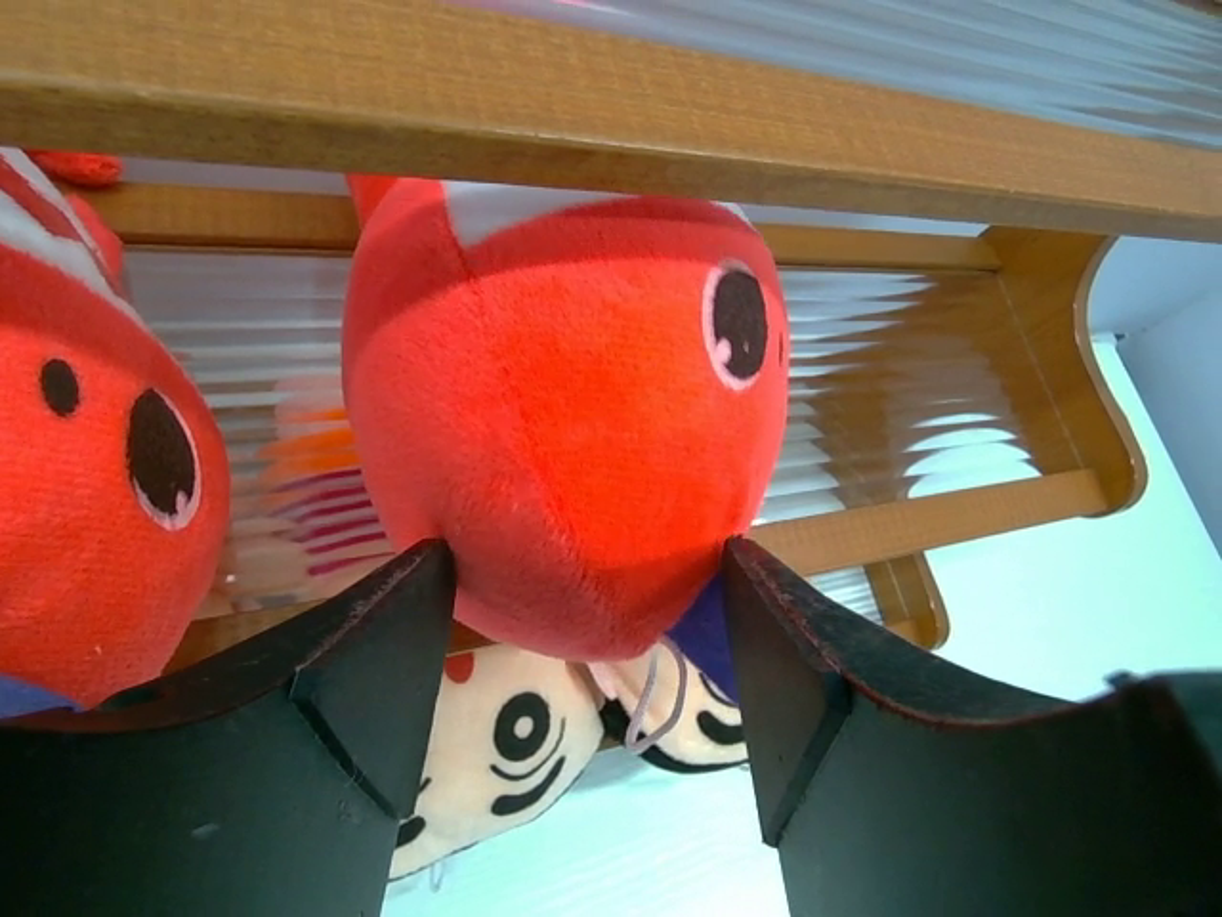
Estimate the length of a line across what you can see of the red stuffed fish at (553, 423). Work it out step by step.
Actual size ~ 8.2 cm
Edges: (348, 410), (781, 438)
Apparent size = sqrt((781 - 348)**2 + (438 - 410)**2) = 434 px
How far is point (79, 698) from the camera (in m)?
0.108
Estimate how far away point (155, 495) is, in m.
0.119
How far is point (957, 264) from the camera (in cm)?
35.1
